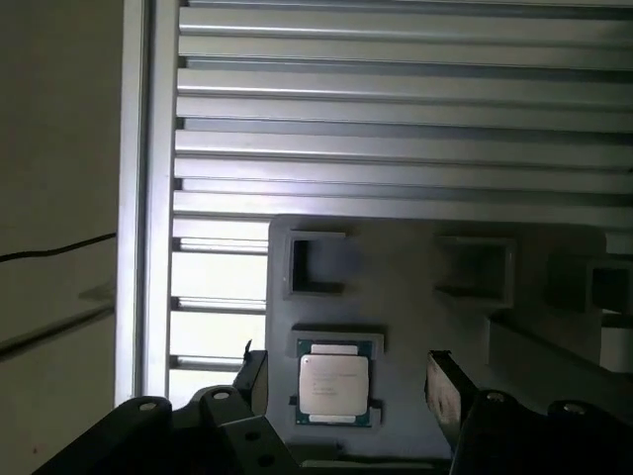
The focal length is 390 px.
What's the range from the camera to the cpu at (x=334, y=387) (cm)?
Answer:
23.9 centimetres or so.
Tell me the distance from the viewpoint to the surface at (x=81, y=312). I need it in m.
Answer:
Approximately 1.100 metres.
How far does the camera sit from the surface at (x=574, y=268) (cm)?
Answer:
It's about 22.3 centimetres away.
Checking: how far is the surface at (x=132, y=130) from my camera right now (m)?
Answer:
Around 0.255 metres.
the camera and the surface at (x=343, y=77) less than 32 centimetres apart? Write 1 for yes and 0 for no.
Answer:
1
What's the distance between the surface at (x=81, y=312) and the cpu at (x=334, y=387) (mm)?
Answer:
Looks like 1103 millimetres.
